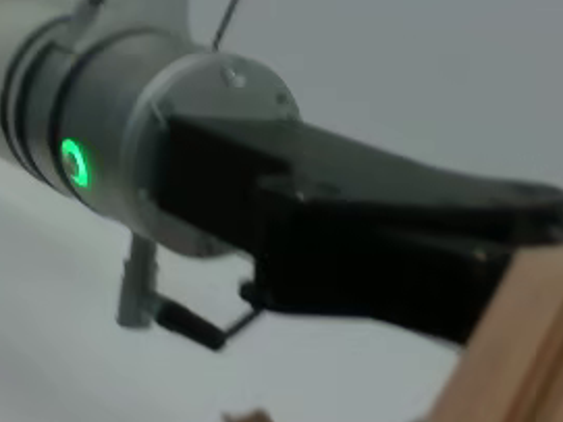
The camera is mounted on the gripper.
> How much distance lies between point x=269, y=329 and point x=368, y=96, point to point in inches? A rough figure will do.
A string stretched from point x=269, y=329 to point x=368, y=96 would measure 6 inches.
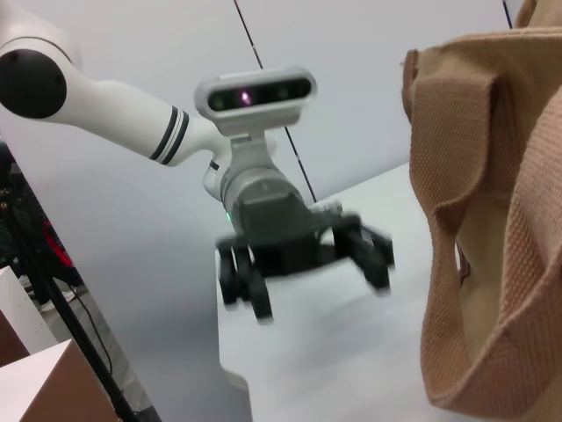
> How much distance lies between point x=164, y=37 and point x=431, y=181, point to point in inches? A rough figure will do.
A string stretched from point x=164, y=37 to point x=431, y=181 would measure 25 inches.
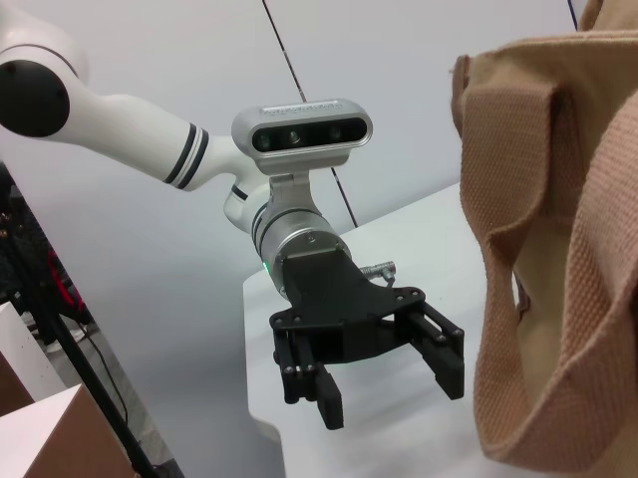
> How much distance lies between point x=205, y=458 and point x=302, y=280, point to point in inches? A rough figure will do.
A string stretched from point x=205, y=458 to point x=302, y=280 would measure 25 inches.
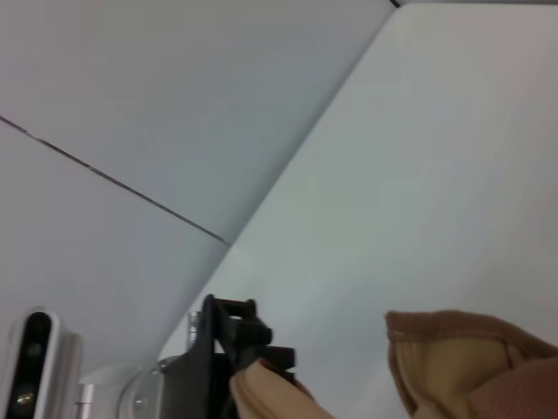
> How much distance lies between point x=371, y=268 and point x=14, y=82, point to point in inches? A rough figure will do.
A string stretched from point x=371, y=268 to point x=14, y=82 would measure 17 inches.
